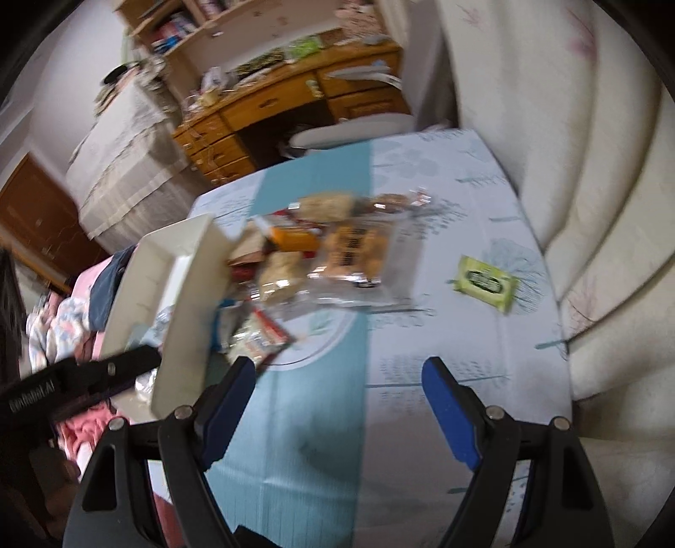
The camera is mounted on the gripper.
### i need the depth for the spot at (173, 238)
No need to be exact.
About 16 inches.

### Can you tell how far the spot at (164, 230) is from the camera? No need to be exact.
It's 15 inches away.

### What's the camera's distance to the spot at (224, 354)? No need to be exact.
Maybe 12 inches.

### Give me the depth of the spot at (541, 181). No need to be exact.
Approximately 8 inches.

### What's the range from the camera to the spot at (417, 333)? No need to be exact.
10 inches.

